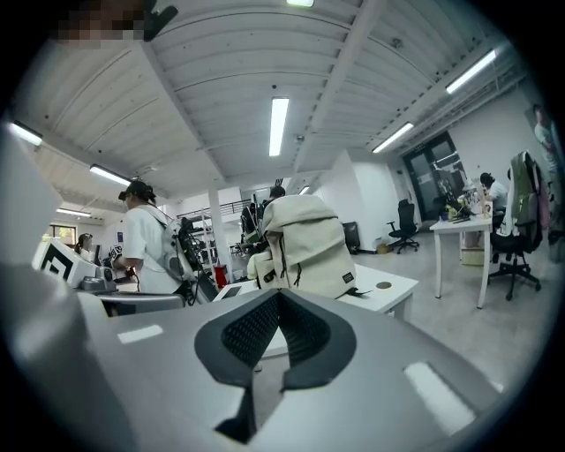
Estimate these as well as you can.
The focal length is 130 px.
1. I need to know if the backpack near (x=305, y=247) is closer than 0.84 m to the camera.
Yep
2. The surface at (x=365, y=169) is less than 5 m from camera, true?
Yep
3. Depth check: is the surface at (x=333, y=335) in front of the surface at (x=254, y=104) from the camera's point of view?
Yep
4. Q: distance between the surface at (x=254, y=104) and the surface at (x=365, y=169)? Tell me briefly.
About 3.07 m, straight-line.
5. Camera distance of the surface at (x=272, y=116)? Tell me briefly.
1.40 m.
